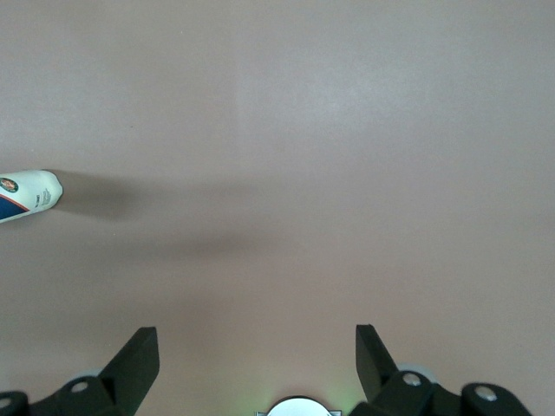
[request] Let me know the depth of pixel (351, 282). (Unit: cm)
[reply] ~64.7 cm.
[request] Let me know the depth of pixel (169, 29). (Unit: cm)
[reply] ~55.0 cm.
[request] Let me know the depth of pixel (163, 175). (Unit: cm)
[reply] ~60.3 cm.
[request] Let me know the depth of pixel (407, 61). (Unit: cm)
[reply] ~56.0 cm.
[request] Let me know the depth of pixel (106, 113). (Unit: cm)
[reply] ~58.0 cm.
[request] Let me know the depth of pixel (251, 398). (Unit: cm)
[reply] ~70.7 cm.
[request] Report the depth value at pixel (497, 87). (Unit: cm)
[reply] ~56.8 cm.
